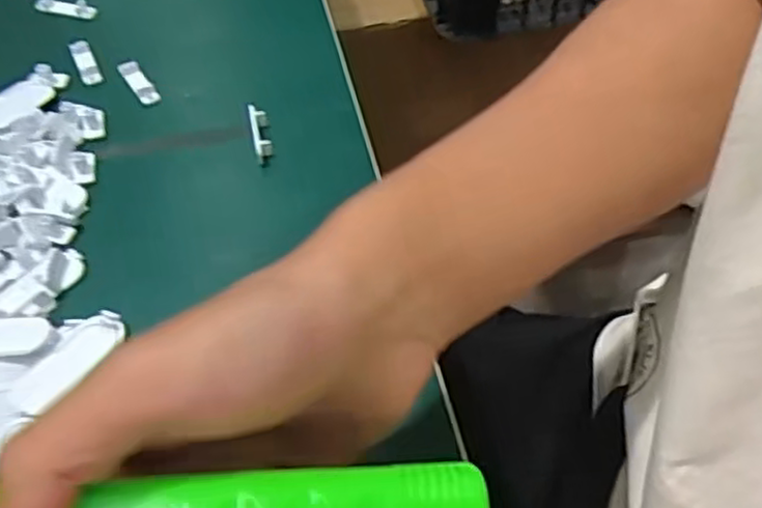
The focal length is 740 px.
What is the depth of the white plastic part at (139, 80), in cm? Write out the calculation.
Edges: (123, 62), (154, 104)
Real span: about 2.9 cm
Span in pixels = sqrt((154 - 123)^2 + (104 - 62)^2) = 52 px
Distance = focal length * real span / span in pixels = 740 * 2.9 / 52 = 41.3 cm
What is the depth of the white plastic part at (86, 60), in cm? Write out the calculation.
Edges: (76, 41), (94, 85)
Real span: about 2.7 cm
Span in pixels = sqrt((94 - 76)^2 + (85 - 41)^2) = 48 px
Distance = focal length * real span / span in pixels = 740 * 2.7 / 48 = 41.6 cm
